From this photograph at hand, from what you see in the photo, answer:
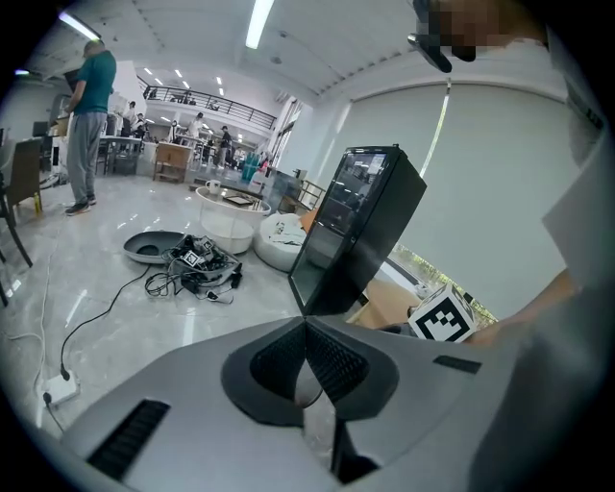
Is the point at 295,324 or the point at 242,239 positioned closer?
the point at 295,324

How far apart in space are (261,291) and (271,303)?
109 mm

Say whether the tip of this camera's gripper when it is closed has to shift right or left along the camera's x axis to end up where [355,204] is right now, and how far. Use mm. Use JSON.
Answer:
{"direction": "right", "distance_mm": 240}

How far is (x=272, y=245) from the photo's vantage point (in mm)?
1182

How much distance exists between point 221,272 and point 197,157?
16.877 feet

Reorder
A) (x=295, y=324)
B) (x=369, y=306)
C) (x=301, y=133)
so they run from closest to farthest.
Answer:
(x=295, y=324) → (x=369, y=306) → (x=301, y=133)

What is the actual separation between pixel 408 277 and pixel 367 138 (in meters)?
1.793

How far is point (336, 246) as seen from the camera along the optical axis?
28.96 inches

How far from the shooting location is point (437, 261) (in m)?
0.886

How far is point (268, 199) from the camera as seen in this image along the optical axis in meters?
2.389

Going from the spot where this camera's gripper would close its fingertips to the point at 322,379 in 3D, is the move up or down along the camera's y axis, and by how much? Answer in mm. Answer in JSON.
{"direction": "down", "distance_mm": 42}

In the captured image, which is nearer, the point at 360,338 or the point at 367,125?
the point at 360,338

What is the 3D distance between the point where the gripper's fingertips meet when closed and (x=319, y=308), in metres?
0.834

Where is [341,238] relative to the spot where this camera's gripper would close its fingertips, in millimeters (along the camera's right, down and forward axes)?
(180, -101, 604)

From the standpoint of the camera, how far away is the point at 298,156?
9.527 ft

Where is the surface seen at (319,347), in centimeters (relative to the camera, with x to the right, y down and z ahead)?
(1.0, 6.8, 8.8)

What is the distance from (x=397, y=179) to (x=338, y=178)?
343mm

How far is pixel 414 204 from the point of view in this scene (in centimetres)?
69.8

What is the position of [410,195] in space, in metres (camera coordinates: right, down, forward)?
(0.568, -0.283, 0.649)

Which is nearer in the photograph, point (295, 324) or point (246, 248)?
point (295, 324)

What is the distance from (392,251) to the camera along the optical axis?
1.336m

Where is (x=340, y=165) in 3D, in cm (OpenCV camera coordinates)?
(22.3, -50.6, 80.5)

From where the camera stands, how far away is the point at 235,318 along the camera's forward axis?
68.6 cm

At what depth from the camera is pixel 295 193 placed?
2396 millimetres

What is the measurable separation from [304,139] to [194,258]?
10.891ft

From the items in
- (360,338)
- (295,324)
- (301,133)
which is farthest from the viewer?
(301,133)

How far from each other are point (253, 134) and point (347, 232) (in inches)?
302.84
